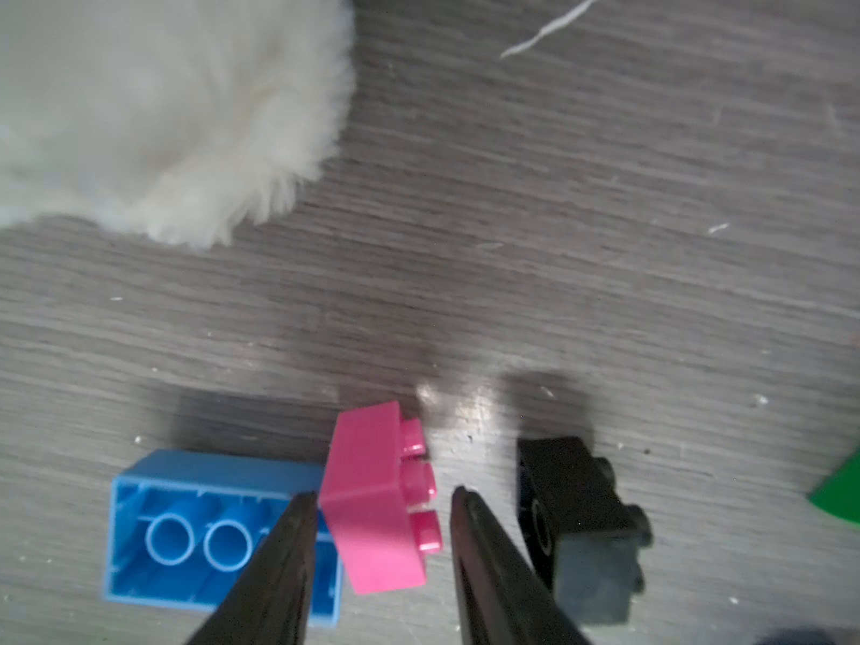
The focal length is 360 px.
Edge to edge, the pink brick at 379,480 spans 27 mm.
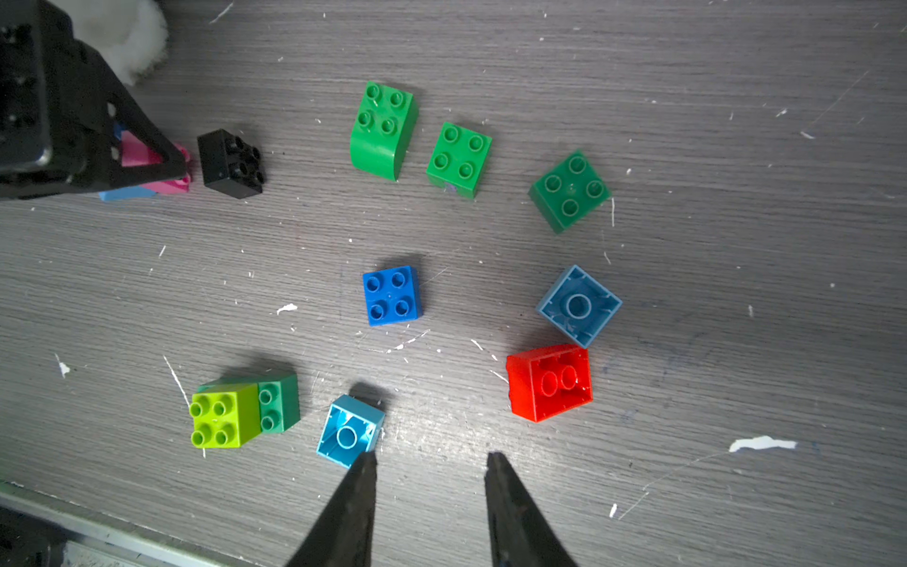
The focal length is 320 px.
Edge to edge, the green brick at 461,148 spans 31 mm.
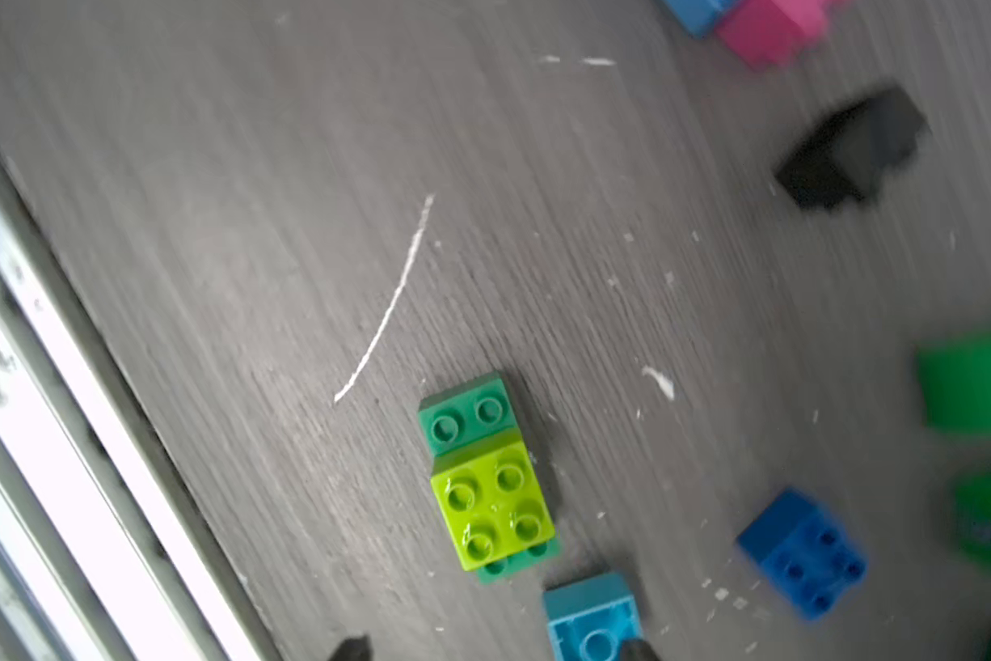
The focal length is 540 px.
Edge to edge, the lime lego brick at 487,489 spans 31 mm.
